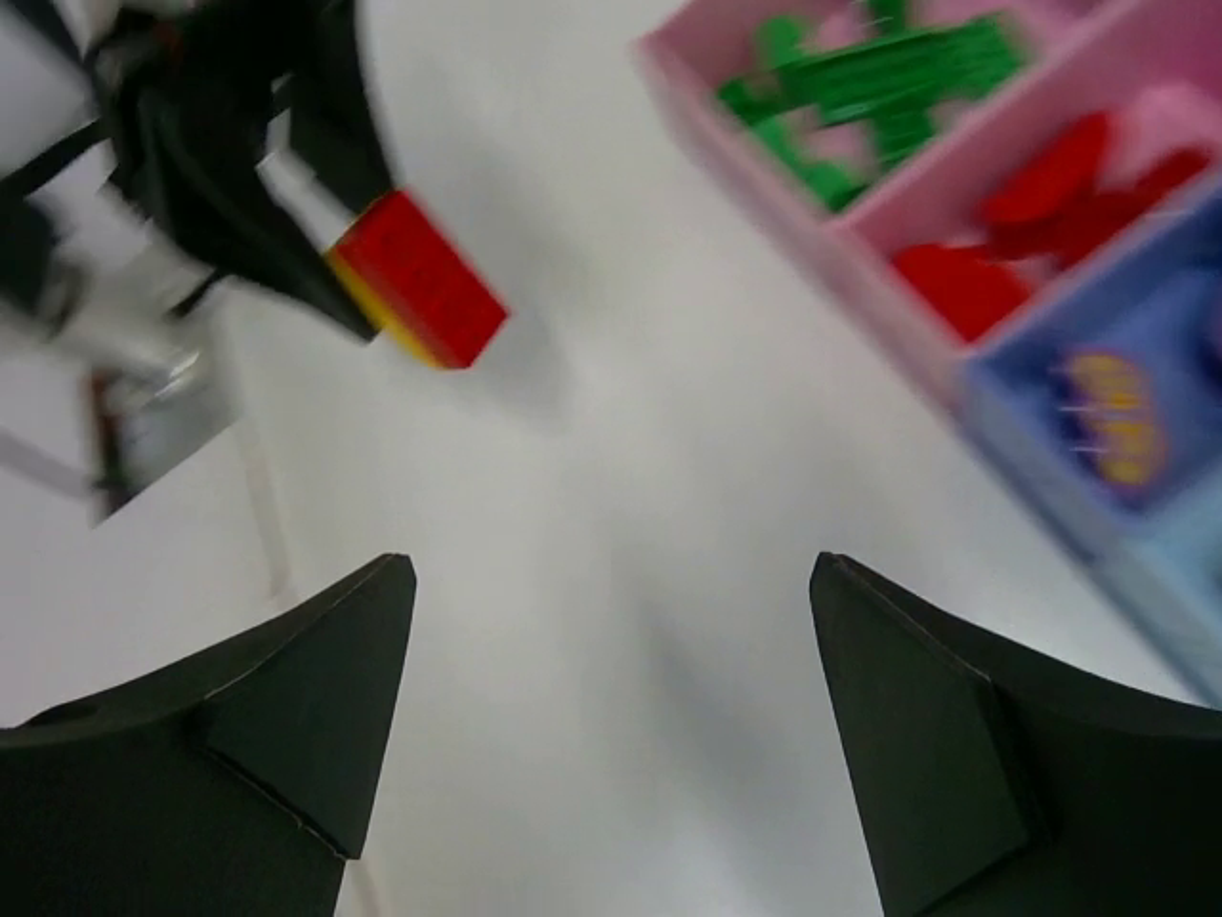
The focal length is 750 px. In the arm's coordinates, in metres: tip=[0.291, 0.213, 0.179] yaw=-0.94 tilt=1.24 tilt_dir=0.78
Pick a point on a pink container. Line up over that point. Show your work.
Pink container: at (1135, 58)
Where the gripper would land: (788, 663)
Gap right in the image ≈ 0.162 m
Gap up in the image ≈ 0.216 m
Image right, in the arm's axes = (cos(yaw), sin(yaw)) = (cos(-0.94), sin(-0.94)) = (0.590, -0.808)
Image up, in the arm's axes = (-sin(yaw), cos(yaw)) = (0.808, 0.590)
Move = gap right × image right + gap up × image up = 0.162 × (0.590, -0.808) + 0.216 × (0.808, 0.590) = (0.270, -0.003) m
New position = tip + move = (0.291, 0.213) + (0.270, -0.003) = (0.561, 0.210) m
Distance to move = √(0.270² + (-0.003)²) = 0.270 m
Lined up before the move (within 0.02 m)? 0.270 ≥ 0.02, so no
